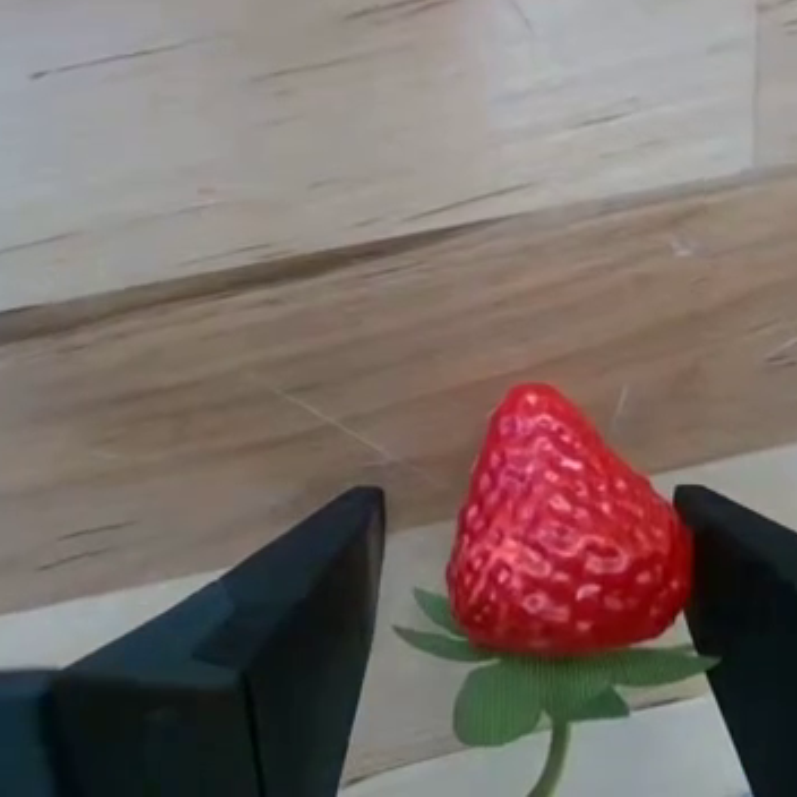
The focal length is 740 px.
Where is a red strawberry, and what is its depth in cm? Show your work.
Position in the image: (569, 571)
Endpoints: (465, 504), (691, 558)
Apparent span = √((691 - 465)² + (558 - 504)²) = 232 px
True span ≈ 2.9 cm
Depth = focal length × true span / apparent span = 740 × 2.9 / 232 = 9.2 cm
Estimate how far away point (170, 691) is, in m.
0.05
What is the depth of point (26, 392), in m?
0.09
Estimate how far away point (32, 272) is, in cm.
8.5
